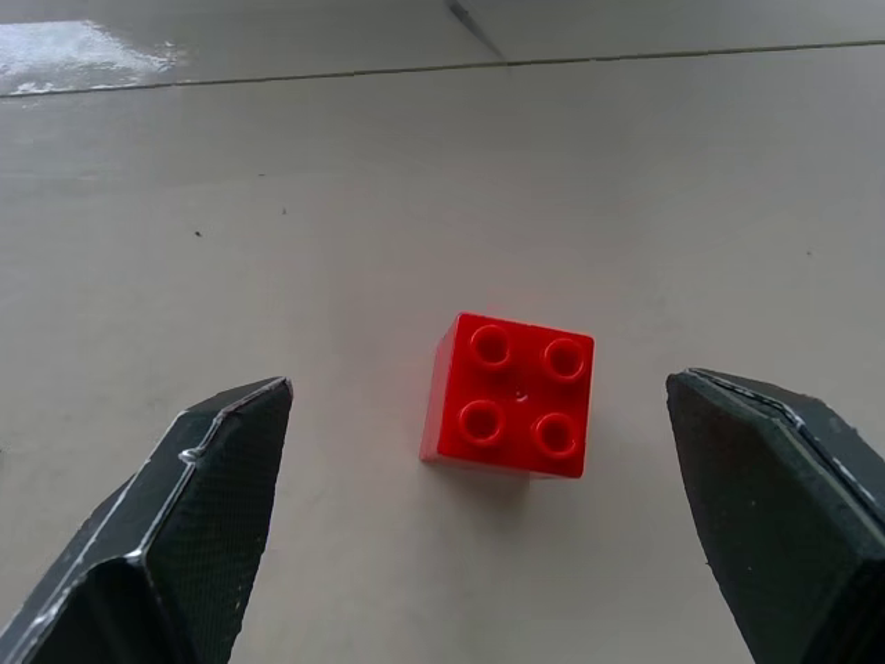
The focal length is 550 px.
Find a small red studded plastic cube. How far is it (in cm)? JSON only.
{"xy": [512, 396], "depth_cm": 11.3}
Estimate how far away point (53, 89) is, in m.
0.152
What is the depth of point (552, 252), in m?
0.156
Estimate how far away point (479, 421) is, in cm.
11.1
